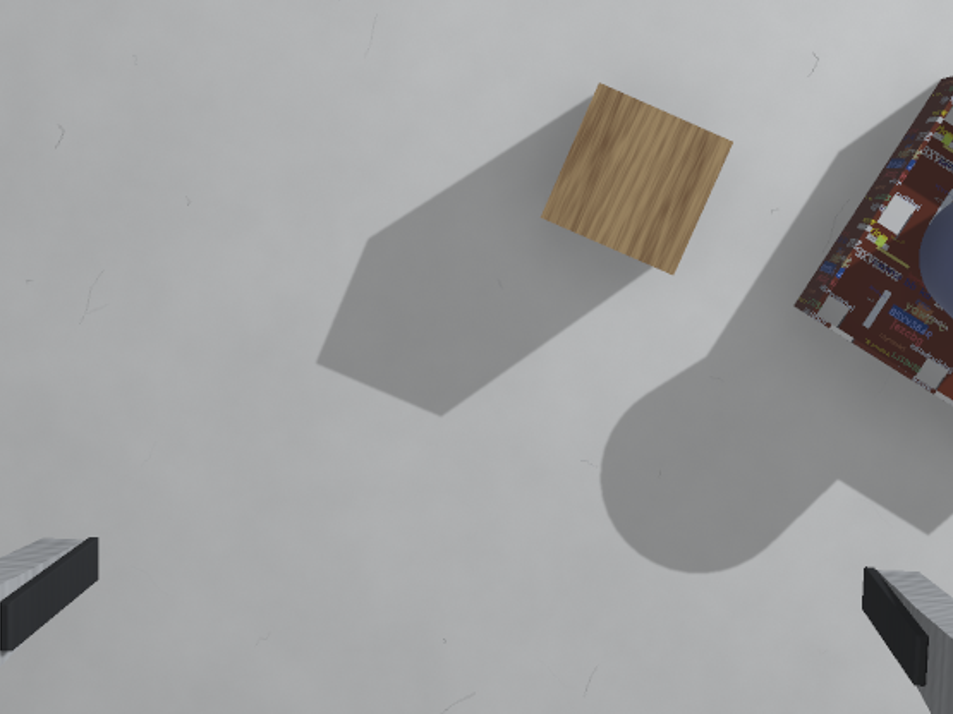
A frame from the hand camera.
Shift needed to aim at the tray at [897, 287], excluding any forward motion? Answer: right: 16.1 centimetres; up: 0.3 centimetres
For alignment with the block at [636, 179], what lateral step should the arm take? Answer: right: 3.7 centimetres
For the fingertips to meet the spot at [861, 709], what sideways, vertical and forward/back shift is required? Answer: right: 15.1 centimetres; down: 20.3 centimetres; forward: 34.0 centimetres
